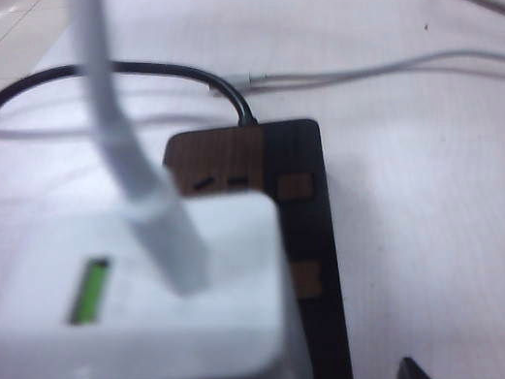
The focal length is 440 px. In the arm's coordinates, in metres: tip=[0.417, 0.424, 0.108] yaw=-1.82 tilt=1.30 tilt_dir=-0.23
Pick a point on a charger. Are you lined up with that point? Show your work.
Charger: pixel (146, 315)
Going straight down, the gripper lands at: (255, 358)
Gap right in the image ≈ -0.015 m
Gap up in the image ≈ -0.004 m
Image right, in the arm's axes = (cos(yaw), sin(yaw)) = (cos(-1.82), sin(-1.82)) = (-0.247, -0.969)
Image up, in the arm's axes = (-sin(yaw), cos(yaw)) = (0.969, -0.247)
Move = gap right × image right + gap up × image up = -0.015 × (-0.247, -0.969) + (-0.004) × (0.969, -0.247) = (0.000, 0.016) m
New position = tip + move = (0.417, 0.424) + (0.000, 0.016) = (0.417, 0.440) m
Distance to move = √(0.000² + 0.016²) = 0.016 m
Lined up (within 0.02 m)? 0.016 < 0.02, so yes
